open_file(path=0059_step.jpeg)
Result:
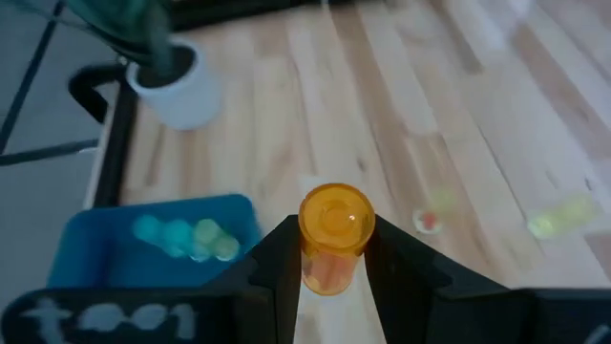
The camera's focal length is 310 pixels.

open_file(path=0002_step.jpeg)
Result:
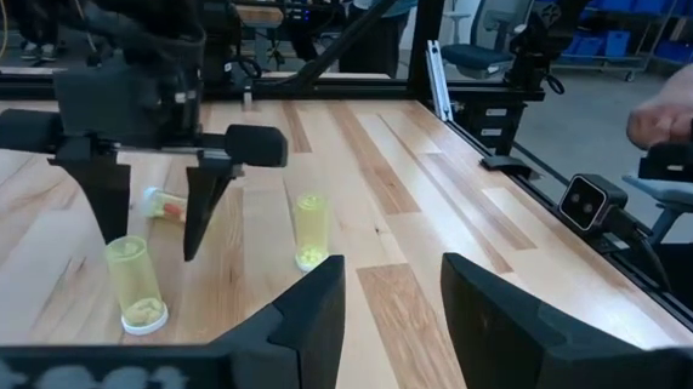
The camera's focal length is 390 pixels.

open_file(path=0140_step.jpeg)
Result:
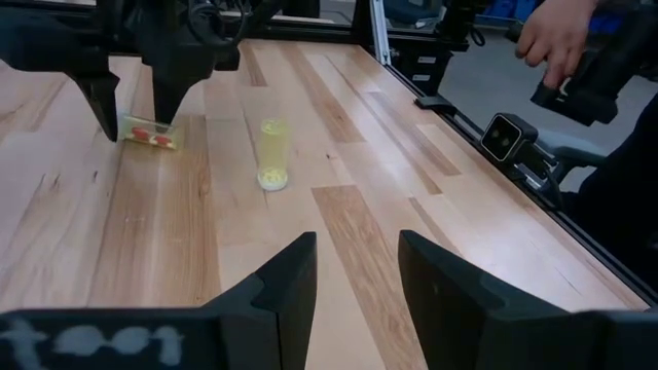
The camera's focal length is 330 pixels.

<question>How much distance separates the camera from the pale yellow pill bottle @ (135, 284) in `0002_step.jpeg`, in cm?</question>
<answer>24.0 centimeters</answer>
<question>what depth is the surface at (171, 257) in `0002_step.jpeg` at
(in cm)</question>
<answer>31.7 centimeters</answer>
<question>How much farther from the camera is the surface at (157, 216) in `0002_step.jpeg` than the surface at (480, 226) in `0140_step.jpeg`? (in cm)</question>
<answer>5.8 centimeters</answer>
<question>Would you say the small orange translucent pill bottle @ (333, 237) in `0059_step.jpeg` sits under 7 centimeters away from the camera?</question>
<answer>no</answer>
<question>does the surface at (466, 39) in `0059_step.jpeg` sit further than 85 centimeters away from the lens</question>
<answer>no</answer>
